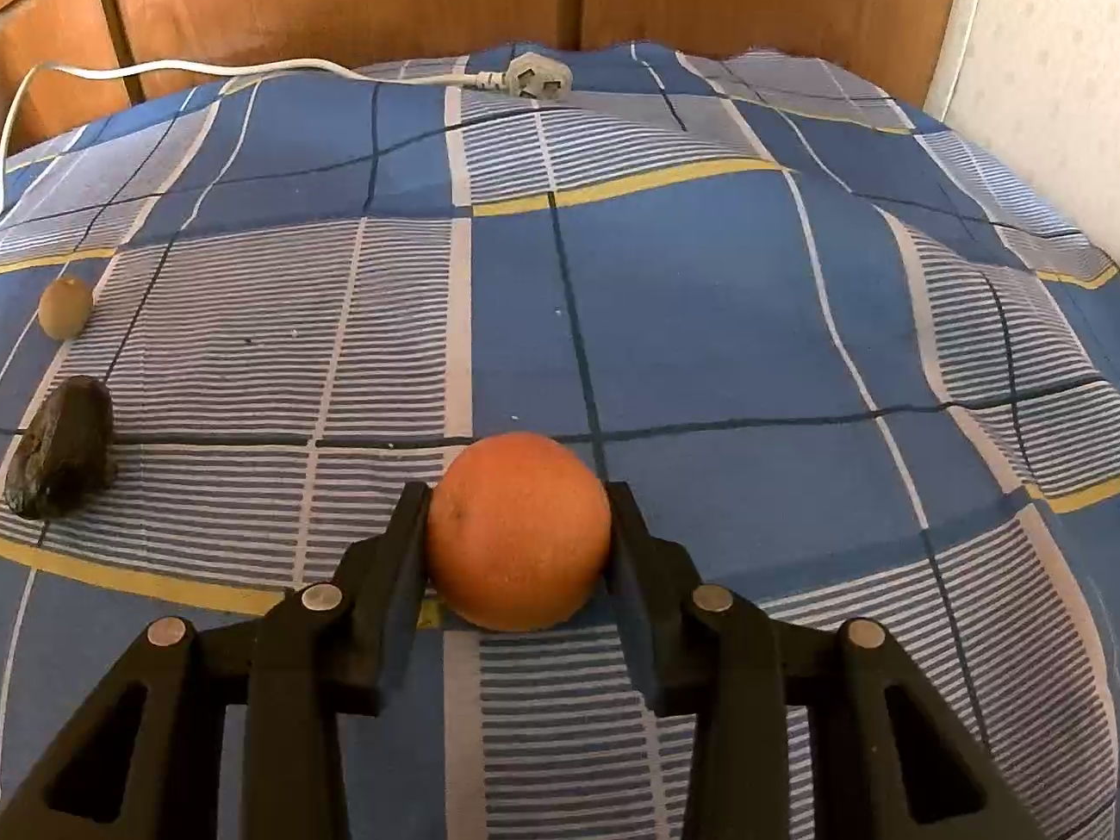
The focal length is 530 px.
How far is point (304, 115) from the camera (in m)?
0.253
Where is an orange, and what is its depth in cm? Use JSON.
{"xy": [519, 526], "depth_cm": 9.2}
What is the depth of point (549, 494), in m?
0.095
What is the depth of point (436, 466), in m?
0.133
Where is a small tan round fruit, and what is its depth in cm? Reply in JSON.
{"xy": [64, 308], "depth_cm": 15.7}
